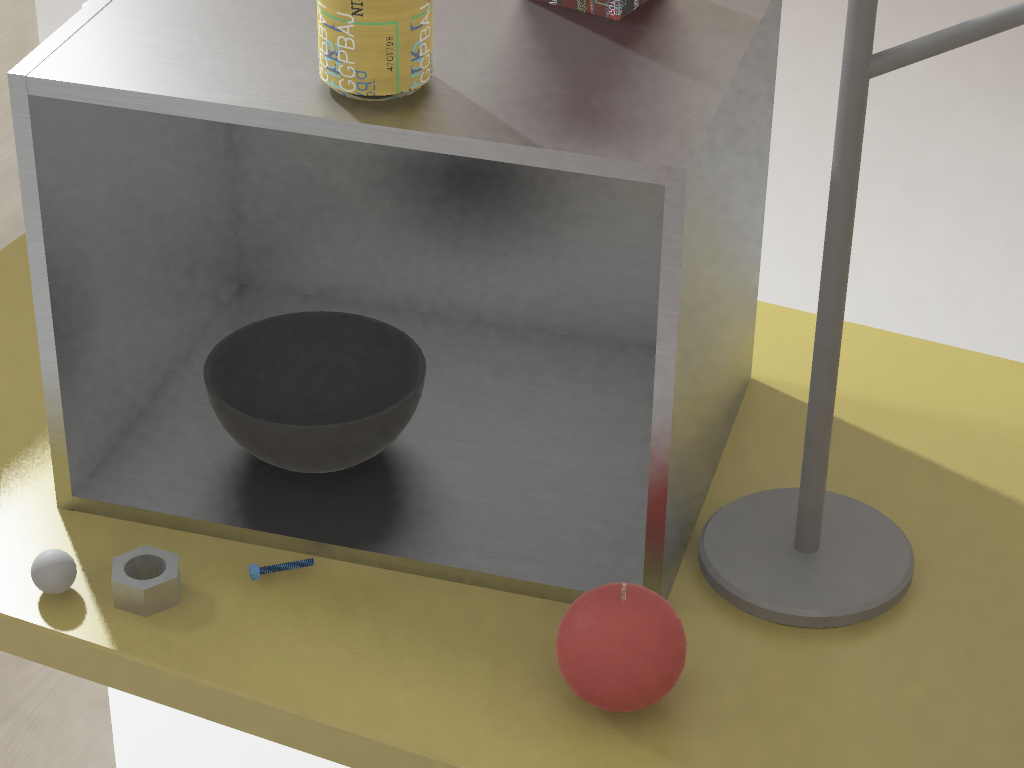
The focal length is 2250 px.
1. Estimate the distance from the camera to the surface at (x=118, y=536).
1.39 m
2. Estimate depth: the surface at (x=121, y=313).
1.43 m
3. What depth does the camera see the bowl at (x=315, y=388) at?
1.49 m
